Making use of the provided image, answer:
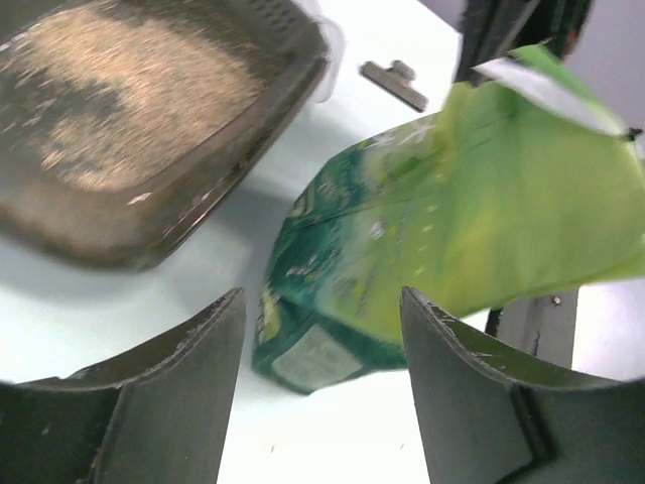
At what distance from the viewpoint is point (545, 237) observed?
12.5 cm

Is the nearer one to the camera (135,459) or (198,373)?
(135,459)

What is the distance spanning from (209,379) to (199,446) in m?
0.016

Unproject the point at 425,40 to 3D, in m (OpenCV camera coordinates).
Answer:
(0.154, -0.316, 0.605)

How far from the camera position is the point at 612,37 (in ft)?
2.084

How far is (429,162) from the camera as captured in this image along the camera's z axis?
239 millimetres

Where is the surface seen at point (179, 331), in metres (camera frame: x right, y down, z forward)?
(-0.039, 0.023, 0.104)

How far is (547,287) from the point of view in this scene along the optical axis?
0.119 metres

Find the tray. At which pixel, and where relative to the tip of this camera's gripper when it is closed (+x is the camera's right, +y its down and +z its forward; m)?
[252,151], offset (-0.062, -0.099, 0.194)

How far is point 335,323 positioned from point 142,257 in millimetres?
145

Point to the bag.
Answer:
(454, 222)

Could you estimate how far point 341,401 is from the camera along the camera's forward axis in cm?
36.6

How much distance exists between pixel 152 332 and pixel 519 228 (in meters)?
0.293

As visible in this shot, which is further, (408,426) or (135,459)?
(408,426)

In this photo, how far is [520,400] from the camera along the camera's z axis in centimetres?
5.9

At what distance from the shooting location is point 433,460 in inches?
4.22

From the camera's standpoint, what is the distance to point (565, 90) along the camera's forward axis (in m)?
0.145

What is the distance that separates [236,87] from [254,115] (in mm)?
123

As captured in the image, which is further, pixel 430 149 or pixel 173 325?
pixel 173 325
